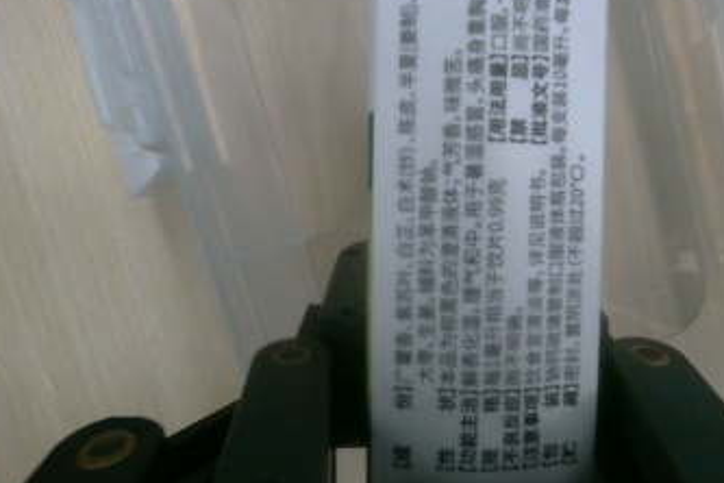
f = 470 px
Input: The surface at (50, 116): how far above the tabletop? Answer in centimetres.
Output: approximately 0.0 centimetres
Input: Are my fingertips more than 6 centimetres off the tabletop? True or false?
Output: true
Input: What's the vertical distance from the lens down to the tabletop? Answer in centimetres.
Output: approximately 21.1 centimetres
